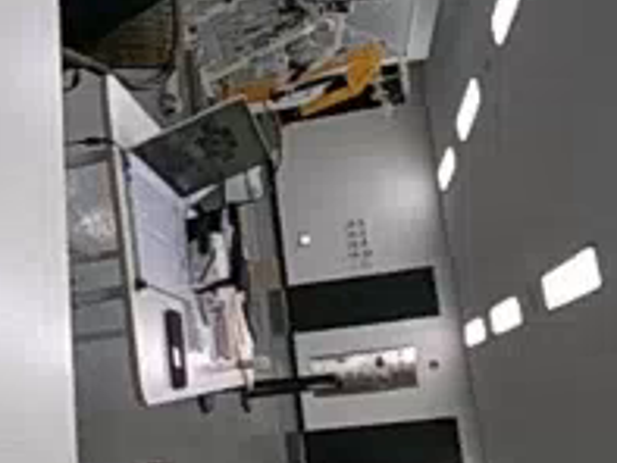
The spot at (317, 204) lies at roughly 28 ft from the camera.
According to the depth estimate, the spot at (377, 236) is 28 ft from the camera.
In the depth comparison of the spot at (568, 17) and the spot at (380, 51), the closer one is the spot at (568, 17).
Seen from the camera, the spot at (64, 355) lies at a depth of 2 ft.
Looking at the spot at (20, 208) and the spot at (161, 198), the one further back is the spot at (161, 198).
